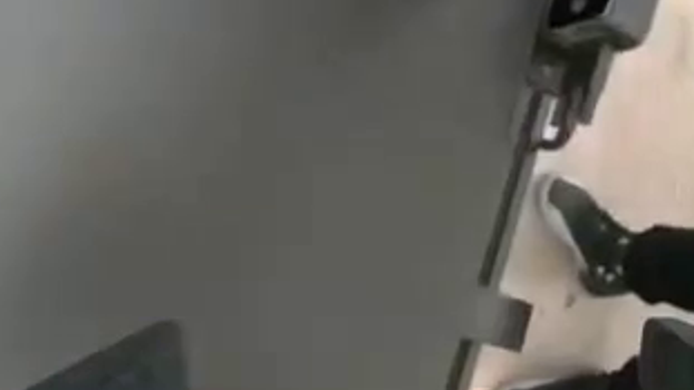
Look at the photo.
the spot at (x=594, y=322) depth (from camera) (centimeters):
142.3
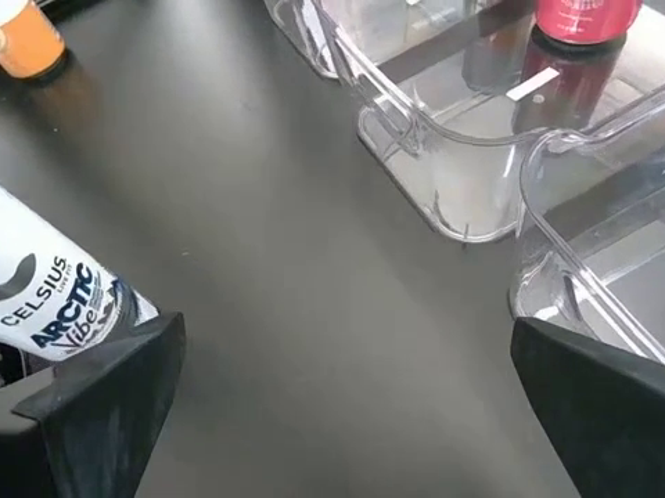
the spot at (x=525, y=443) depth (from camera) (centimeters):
22.2
